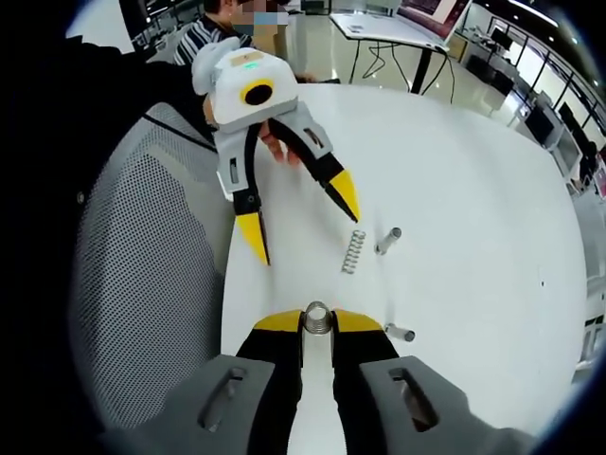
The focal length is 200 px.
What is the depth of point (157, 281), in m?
0.16
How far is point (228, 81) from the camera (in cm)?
10.7
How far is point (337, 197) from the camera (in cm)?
18.3
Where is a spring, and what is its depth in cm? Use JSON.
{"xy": [356, 242], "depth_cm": 24.1}
